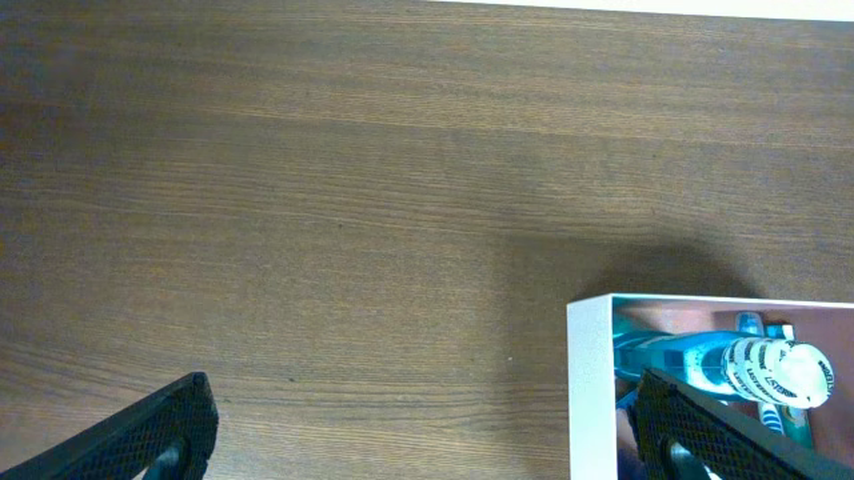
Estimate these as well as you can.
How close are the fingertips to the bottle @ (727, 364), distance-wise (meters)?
0.217

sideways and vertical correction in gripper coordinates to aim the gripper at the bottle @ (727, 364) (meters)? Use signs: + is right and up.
(0.163, -0.091)

